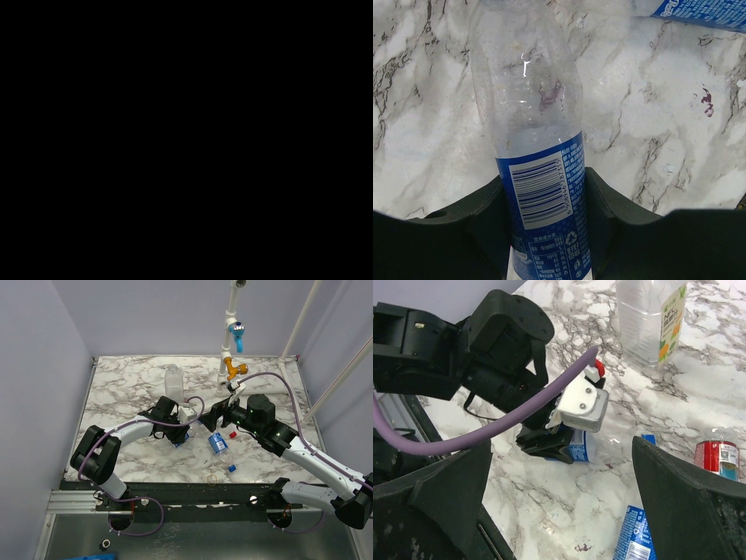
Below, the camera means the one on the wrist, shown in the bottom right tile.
(1) What direction, left or right, puts the gripper in line with the red-labelled bottle seen at [717, 456]?
Solution: Right
(2) if the hand moves 6 in straight ahead, does it still fall short of the red-labelled bottle seen at [717, 456]
True or false?
Solution: False
